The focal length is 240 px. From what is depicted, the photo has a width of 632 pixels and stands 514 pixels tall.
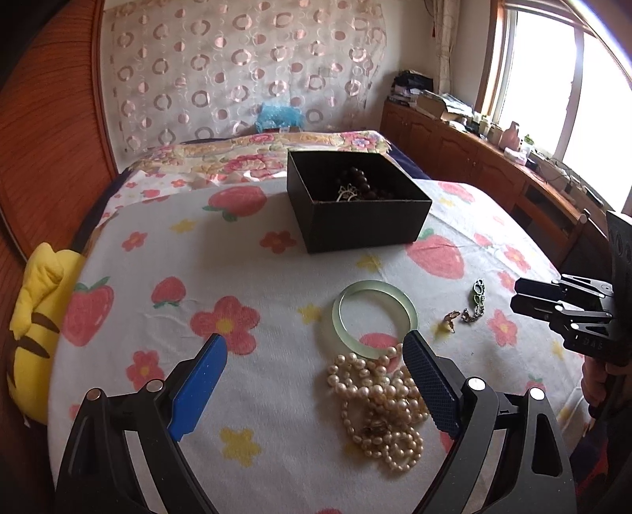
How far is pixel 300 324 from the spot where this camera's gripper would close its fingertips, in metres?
0.053

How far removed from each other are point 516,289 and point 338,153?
262mm

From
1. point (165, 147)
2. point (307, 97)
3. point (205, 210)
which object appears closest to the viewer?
point (205, 210)

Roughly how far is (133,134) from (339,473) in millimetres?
2320

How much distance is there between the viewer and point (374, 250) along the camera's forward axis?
0.806 ft

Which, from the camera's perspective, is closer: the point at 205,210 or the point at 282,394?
the point at 282,394

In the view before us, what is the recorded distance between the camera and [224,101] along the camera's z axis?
1.484m

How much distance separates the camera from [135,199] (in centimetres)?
66.3

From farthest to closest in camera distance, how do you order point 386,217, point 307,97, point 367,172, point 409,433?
point 307,97 → point 367,172 → point 386,217 → point 409,433

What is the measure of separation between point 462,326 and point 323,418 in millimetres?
146

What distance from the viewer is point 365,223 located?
0.721 feet

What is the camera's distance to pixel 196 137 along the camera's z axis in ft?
5.321

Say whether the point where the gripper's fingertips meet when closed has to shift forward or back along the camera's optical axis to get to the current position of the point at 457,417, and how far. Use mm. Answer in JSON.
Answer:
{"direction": "back", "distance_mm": 74}

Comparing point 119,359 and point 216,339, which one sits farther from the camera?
point 119,359

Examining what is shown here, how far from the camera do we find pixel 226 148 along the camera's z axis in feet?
3.639

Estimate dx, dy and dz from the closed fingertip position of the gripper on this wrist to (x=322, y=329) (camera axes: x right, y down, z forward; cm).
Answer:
(0.5, 1.1, 4.9)

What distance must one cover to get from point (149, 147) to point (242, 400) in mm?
2214

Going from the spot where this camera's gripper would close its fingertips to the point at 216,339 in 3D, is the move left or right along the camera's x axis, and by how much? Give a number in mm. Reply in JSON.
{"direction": "left", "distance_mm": 45}

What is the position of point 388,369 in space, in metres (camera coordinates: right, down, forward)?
(0.052, 0.072, 0.160)

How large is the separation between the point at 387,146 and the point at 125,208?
4.391ft

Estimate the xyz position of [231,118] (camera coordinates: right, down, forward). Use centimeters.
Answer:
(-68.4, -123.0, 161.7)

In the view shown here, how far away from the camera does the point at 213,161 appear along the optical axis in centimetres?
100.8

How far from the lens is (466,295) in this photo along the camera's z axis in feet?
0.700

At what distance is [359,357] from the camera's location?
164 millimetres

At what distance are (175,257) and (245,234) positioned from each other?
0.078m

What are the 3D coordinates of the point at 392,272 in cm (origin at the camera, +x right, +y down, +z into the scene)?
(7.4, 0.3, 22.7)

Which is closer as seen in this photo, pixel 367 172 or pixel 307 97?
pixel 367 172
